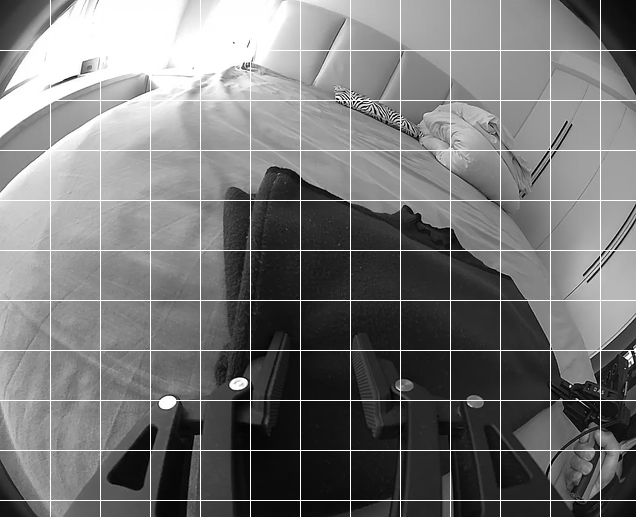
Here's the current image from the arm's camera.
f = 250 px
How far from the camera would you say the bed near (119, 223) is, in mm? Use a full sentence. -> The z-distance from the camera to the bed near (119, 223) is 130 millimeters.
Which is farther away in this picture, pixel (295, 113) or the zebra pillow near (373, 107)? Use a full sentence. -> Seen from the camera, of pixel (295, 113) and the zebra pillow near (373, 107) the further one is the zebra pillow near (373, 107).
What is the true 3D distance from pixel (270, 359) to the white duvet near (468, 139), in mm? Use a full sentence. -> The estimated distance from the white duvet near (468, 139) to pixel (270, 359) is 1271 millimeters.
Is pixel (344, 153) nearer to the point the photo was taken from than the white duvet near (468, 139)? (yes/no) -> Yes.
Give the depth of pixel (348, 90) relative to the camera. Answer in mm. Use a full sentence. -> In camera coordinates, pixel (348, 90) has a depth of 1183 millimeters.
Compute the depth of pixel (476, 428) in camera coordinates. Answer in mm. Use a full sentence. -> From where the picture was taken, pixel (476, 428) is about 51 millimeters away.
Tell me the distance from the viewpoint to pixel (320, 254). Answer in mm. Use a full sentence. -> From where the picture was taken, pixel (320, 254) is about 167 millimeters away.
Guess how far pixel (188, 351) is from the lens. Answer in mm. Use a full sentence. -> The depth of pixel (188, 351) is 106 millimeters.
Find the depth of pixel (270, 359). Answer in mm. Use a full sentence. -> In camera coordinates, pixel (270, 359) has a depth of 92 millimeters.
